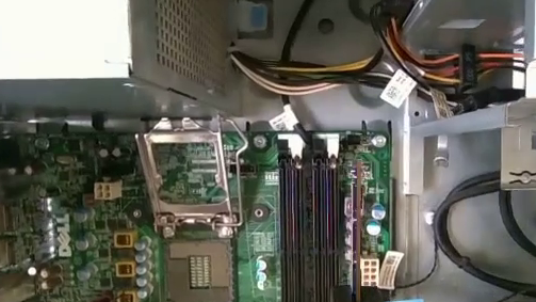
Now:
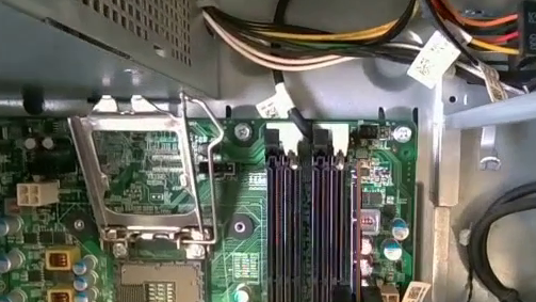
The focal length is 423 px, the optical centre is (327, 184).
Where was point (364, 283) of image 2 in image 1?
[353, 252]
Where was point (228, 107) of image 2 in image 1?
[248, 122]
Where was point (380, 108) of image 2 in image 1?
[363, 121]
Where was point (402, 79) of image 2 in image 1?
[378, 99]
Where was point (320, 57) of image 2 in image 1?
[316, 84]
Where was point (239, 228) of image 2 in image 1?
[258, 214]
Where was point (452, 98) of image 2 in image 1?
[416, 113]
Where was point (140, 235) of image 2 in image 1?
[184, 220]
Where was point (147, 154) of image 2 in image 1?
[188, 159]
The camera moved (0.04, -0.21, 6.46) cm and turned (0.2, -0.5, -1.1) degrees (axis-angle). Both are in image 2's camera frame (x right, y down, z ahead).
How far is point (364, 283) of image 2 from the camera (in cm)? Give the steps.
Same point in image 1: (353, 252)
Lens distortion: small
Corrected for the turn = (353, 252) rotated by (-0.2, 0.5, 1.1) degrees = (355, 254)
Shift in y = 254 - 283 = -29 px
Pixels from centre = 254 - 184 = 70 px
Depth = (focal length · move down - pixels from centre · move ahead) / shift = (423 · (-0.21) - 70 · 6.46) / (-29) = (-88.83 - 452.2) / (-29) = -541.03 / (-29) = 18.7 cm
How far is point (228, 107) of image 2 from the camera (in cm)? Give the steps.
Same point in image 1: (248, 122)
Lens distortion: small
Corrected for the turn = (248, 122) rotated by (-0.2, 0.5, 1.1) degrees = (253, 122)
Shift in x = 253 - 228 = 25 px
Pixels from centre = 253 - 327 = -74 px
Depth = (focal length · move right - pixels from centre · move ahead) / shift = (423 · 0.04 - (-74) · 6.46) / 25 = (16.92 - (-478.04)) / 25 = 494.96 / 25 = 19.8 cm
